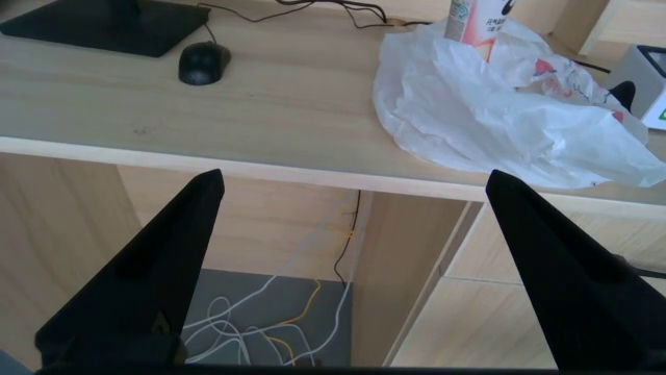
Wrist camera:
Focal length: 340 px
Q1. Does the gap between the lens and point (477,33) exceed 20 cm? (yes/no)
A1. Yes.

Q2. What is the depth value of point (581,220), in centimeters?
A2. 34.3

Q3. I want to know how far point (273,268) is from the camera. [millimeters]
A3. 1179

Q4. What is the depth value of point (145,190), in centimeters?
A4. 95.0

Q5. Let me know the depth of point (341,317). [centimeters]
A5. 112.7

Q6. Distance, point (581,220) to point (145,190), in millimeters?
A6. 986

